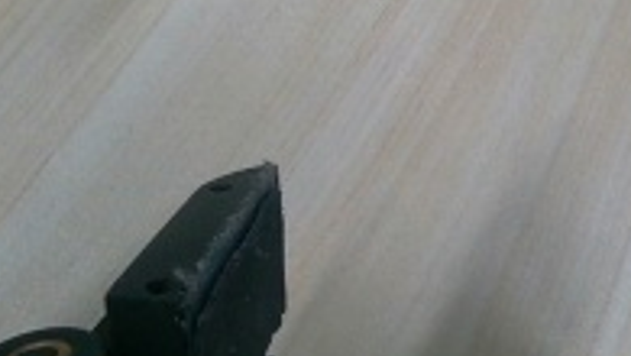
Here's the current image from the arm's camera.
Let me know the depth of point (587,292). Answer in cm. 13.3
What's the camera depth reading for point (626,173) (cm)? 14.2
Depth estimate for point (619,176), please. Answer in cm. 14.2
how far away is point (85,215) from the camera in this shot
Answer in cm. 13.4
